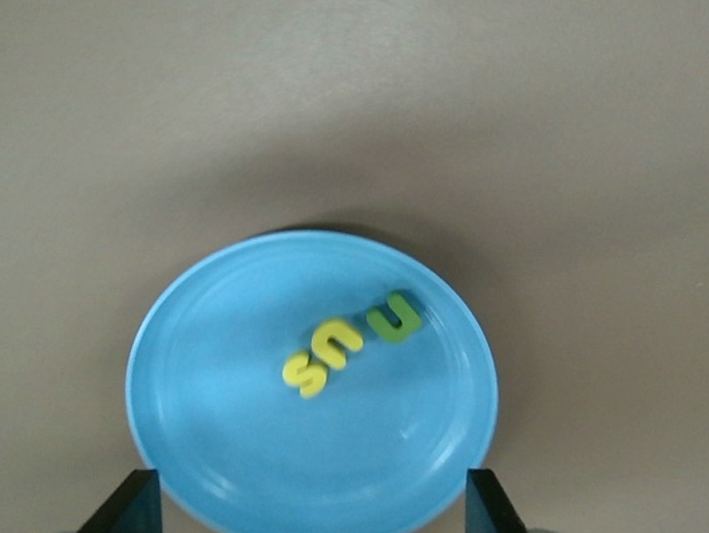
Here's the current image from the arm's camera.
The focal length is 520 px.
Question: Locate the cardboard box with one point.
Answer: Can't see any cardboard box.

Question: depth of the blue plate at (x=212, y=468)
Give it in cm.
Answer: 29.6

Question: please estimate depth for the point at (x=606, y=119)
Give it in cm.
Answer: 25.5

